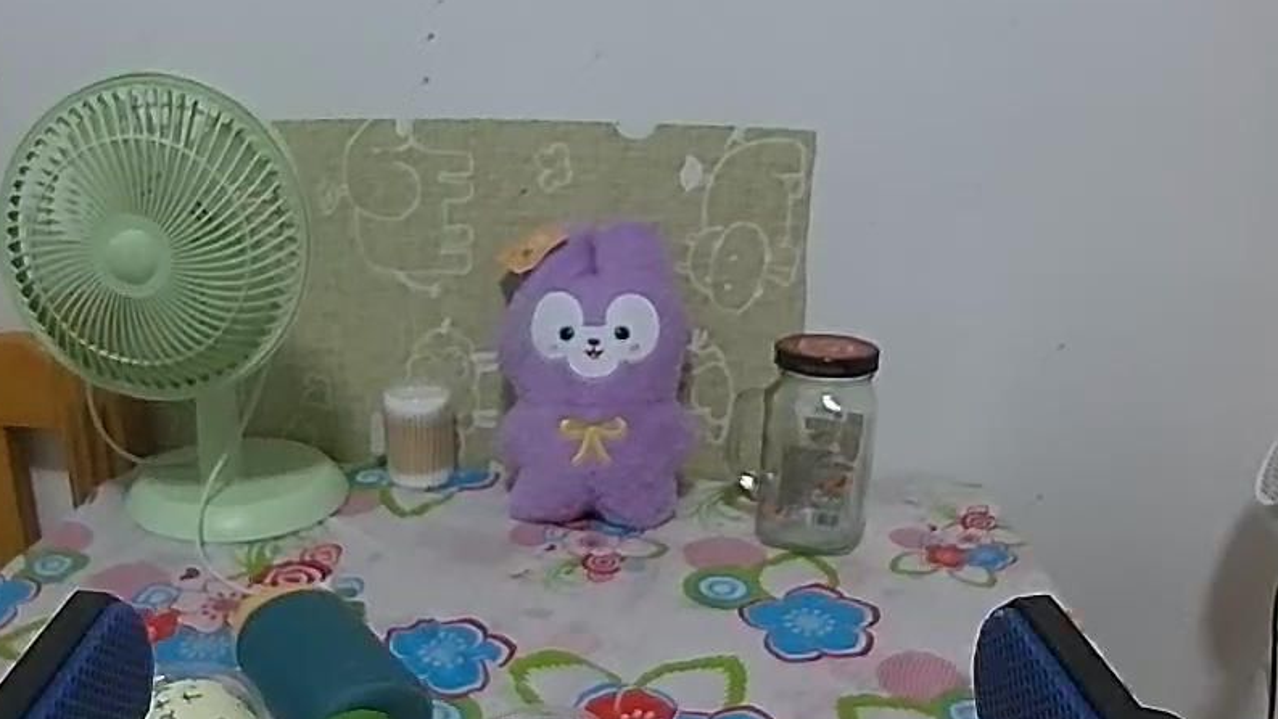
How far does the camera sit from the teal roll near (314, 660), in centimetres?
42.9 centimetres
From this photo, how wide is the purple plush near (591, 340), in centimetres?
12.7 centimetres
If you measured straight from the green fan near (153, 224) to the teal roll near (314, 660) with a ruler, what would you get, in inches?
11.6 inches
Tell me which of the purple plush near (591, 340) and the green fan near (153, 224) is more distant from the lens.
The purple plush
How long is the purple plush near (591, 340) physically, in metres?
0.217 metres
